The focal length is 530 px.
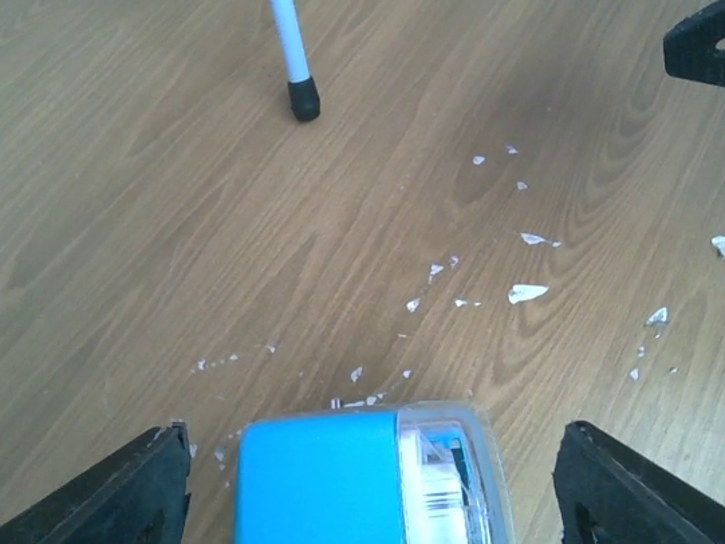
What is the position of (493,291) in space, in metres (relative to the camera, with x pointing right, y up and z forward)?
(0.073, -0.011, 0.293)

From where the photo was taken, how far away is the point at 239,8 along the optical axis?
0.40 m

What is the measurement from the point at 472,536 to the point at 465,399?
0.20 metres

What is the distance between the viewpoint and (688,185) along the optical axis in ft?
1.02

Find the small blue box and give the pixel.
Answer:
(328, 504)

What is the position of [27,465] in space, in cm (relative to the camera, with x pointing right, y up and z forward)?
(-17.4, -10.1, 27.3)

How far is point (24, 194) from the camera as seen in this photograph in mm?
342

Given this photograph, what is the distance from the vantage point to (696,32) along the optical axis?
16.7 centimetres

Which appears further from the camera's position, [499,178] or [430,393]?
[499,178]

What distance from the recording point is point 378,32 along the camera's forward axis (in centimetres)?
37.8

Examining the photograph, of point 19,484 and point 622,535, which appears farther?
point 19,484

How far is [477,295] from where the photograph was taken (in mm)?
293

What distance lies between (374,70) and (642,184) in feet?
0.62

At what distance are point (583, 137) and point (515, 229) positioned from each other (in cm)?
8.2

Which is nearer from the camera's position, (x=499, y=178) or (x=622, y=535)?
(x=622, y=535)

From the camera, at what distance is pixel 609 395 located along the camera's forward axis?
0.27 meters

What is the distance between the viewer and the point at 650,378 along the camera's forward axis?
0.27 metres

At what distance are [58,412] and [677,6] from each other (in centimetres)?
47.9
